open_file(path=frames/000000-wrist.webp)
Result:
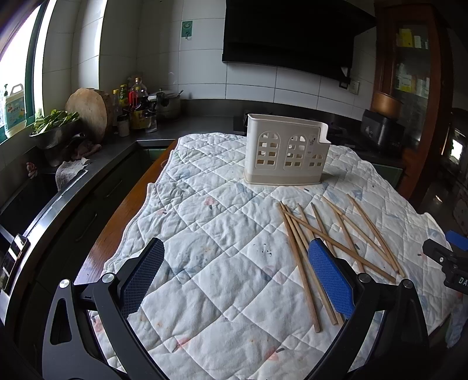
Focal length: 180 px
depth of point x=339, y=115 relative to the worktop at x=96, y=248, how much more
In this image, point x=339, y=115 is behind the worktop at x=96, y=248 by roughly 911 mm.
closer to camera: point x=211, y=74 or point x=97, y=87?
Between point x=211, y=74 and point x=97, y=87, the lens is nearest to point x=97, y=87.
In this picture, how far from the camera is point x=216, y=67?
Point x=216, y=67 sits 987 mm from the camera.
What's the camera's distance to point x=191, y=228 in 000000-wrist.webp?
Measured from the camera, point x=191, y=228 in 000000-wrist.webp is 280 mm away.
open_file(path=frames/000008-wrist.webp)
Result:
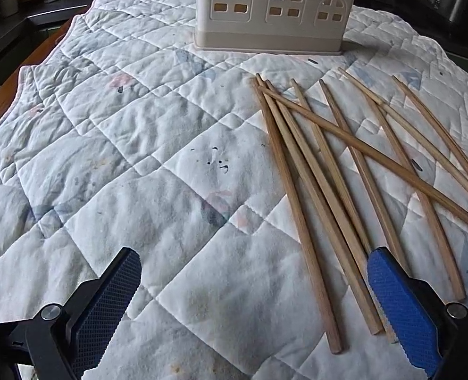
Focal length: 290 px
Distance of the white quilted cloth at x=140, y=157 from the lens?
The depth of the white quilted cloth at x=140, y=157 is 197 mm.
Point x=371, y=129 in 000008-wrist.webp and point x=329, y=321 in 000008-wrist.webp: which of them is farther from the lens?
Given point x=371, y=129 in 000008-wrist.webp and point x=329, y=321 in 000008-wrist.webp, the farther one from the lens is point x=371, y=129 in 000008-wrist.webp.
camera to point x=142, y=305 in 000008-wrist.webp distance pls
The range from the camera to point x=142, y=305 in 000008-wrist.webp is 134 mm.
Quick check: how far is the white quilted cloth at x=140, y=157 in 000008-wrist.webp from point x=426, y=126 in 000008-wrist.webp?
The Euclidean distance from the white quilted cloth at x=140, y=157 in 000008-wrist.webp to point x=426, y=126 in 000008-wrist.webp measures 277 mm.
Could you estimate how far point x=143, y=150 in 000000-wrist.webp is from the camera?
Point x=143, y=150 in 000000-wrist.webp appears at a camera distance of 741 mm.
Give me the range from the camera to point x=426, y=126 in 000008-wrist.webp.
Point x=426, y=126 in 000008-wrist.webp appears at a camera distance of 252 mm.
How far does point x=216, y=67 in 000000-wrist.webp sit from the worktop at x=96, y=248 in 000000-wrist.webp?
A string stretched from the worktop at x=96, y=248 in 000000-wrist.webp to point x=216, y=67 in 000000-wrist.webp would measure 1187 mm.
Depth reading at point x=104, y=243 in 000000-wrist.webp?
Point x=104, y=243 in 000000-wrist.webp is at a depth of 238 mm.
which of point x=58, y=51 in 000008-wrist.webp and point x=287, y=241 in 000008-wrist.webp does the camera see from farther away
Comparing point x=58, y=51 in 000008-wrist.webp with point x=287, y=241 in 000008-wrist.webp, the object at greater depth is point x=58, y=51 in 000008-wrist.webp.
